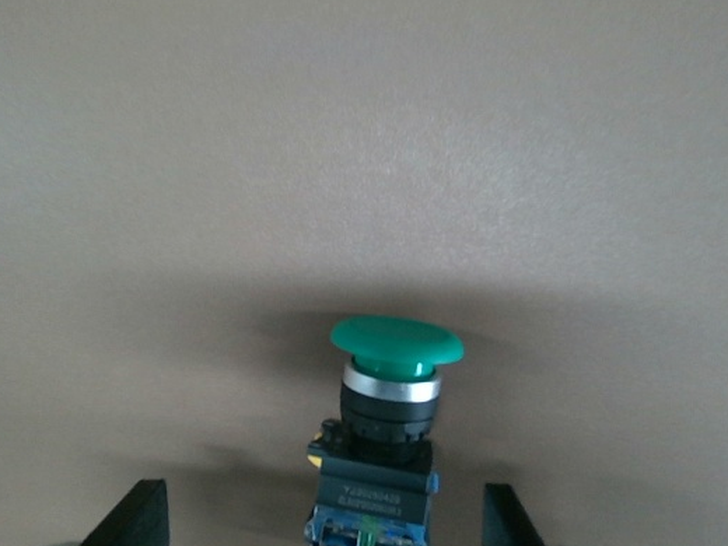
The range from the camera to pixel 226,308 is 19 cm.
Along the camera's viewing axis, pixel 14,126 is 19 cm out.
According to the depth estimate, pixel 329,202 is 18 cm from the camera.
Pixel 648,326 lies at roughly 17 cm from the camera.
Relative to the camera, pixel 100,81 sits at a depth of 19 cm.
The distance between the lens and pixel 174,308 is 19 cm.
